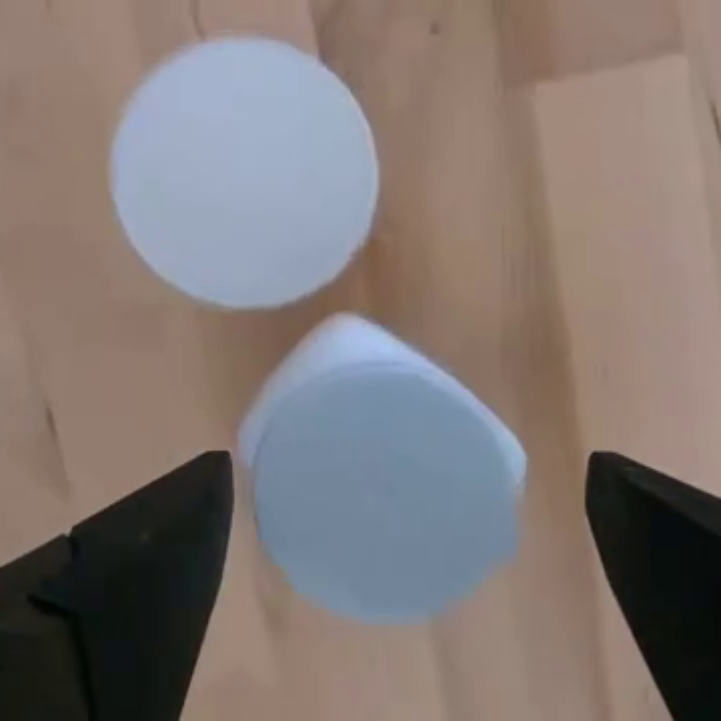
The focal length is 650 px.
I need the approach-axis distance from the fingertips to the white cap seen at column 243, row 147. Close to 16 millimetres.
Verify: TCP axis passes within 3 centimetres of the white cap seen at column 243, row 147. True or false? False.
